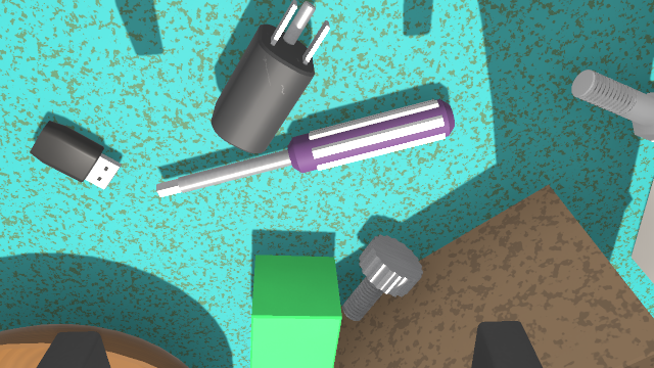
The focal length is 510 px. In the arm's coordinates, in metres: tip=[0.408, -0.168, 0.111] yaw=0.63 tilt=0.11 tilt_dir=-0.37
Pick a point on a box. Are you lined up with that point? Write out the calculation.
Box: pixel (508, 282)
Going straight down, the gripper lands at: (288, 135)
Error right in the image ≈ 0.090 m
Error up in the image ≈ -0.056 m
Image right, in the arm's axes = (cos(yaw), sin(yaw)) = (cos(0.63), sin(0.63)) = (0.808, 0.589)
Image up, in the arm's axes = (-sin(yaw), cos(yaw)) = (-0.589, 0.808)
Move = error right · image right + error up · image up = 0.090 · (0.808, 0.589) + (-0.056) · (-0.589, 0.808) = (0.106, 0.008) m
Target = tip + move = (0.408, -0.168) + (0.106, 0.008) = (0.514, -0.160) m
Distance to move = √(0.106² + 0.008²) = 0.106 m
Lined up (within 0.02 m)? 0.106 ≥ 0.02, so no
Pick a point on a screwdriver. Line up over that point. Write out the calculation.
Screwdriver: pixel (335, 145)
Going straight down, the gripper lands at: (288, 135)
Error right in the image ≈ 0.019 m
Error up in the image ≈ 0.002 m
Image right, in the arm's axes = (cos(yaw), sin(yaw)) = (cos(0.63), sin(0.63)) = (0.808, 0.589)
Image up, in the arm's axes = (-sin(yaw), cos(yaw)) = (-0.589, 0.808)
Move = error right · image right + error up · image up = 0.019 · (0.808, 0.589) + 0.002 · (-0.589, 0.808) = (0.014, 0.013) m
Target = tip + move = (0.408, -0.168) + (0.014, 0.013) = (0.422, -0.155) m
Distance to move = √(0.014² + 0.013²) = 0.019 m
Already lined up (within 0.02 m)? 0.019 < 0.02, so yes
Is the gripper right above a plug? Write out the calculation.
Plug: pixel (267, 82)
Going straight down, the gripper lands at: (288, 135)
Error right in the image ≈ -0.005 m
Error up in the image ≈ 0.038 m
Image right, in the arm's axes = (cos(yaw), sin(yaw)) = (cos(0.63), sin(0.63)) = (0.808, 0.589)
Image up, in the arm's axes = (-sin(yaw), cos(yaw)) = (-0.589, 0.808)
Move = error right · image right + error up · image up = -0.005 · (0.808, 0.589) + 0.038 · (-0.589, 0.808) = (-0.026, 0.028) m
Target = tip + move = (0.408, -0.168) + (-0.026, 0.028) = (0.382, -0.140) m
Distance to move = √((-0.026)² + 0.028²) = 0.038 m
Lined up (within 0.02 m)? 0.038 ≥ 0.02, so no
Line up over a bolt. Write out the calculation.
Bolt: pixel (383, 273)
Going straight down, the gripper lands at: (288, 135)
Error right in the image ≈ 0.039 m
Error up in the image ≈ -0.060 m
Image right, in the arm's axes = (cos(yaw), sin(yaw)) = (cos(0.63), sin(0.63)) = (0.808, 0.589)
Image up, in the arm's axes = (-sin(yaw), cos(yaw)) = (-0.589, 0.808)
Move = error right · image right + error up · image up = 0.039 · (0.808, 0.589) + (-0.060) · (-0.589, 0.808) = (0.067, -0.026) m
Target = tip + move = (0.408, -0.168) + (0.067, -0.026) = (0.475, -0.194) m
Distance to move = √(0.067² + (-0.026)²) = 0.072 m
Already lined up (within 0.02 m)? 0.072 ≥ 0.02, so no
